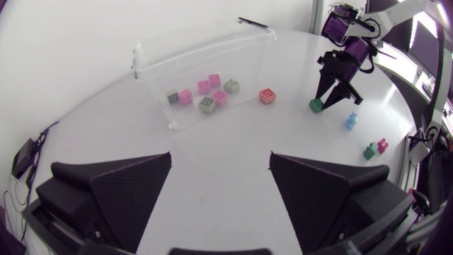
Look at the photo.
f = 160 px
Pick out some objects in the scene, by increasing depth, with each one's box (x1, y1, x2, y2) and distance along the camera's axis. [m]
1. clear plastic container: [132, 20, 277, 130], 0.225 m
2. grey-green toy block: [166, 89, 178, 104], 0.278 m
3. pink toy block: [178, 89, 193, 106], 0.297 m
4. light blue toy figure: [345, 113, 357, 130], 0.299 m
5. pink toy block: [209, 74, 221, 87], 0.301 m
6. pink toy block: [197, 80, 210, 94], 0.303 m
7. grey-green toy block: [224, 79, 240, 94], 0.340 m
8. grey-green toy block: [198, 96, 216, 113], 0.345 m
9. pink toy block: [212, 90, 228, 106], 0.351 m
10. grey-green toy block: [309, 98, 323, 113], 0.354 m
11. pink toy block: [259, 89, 276, 104], 0.387 m

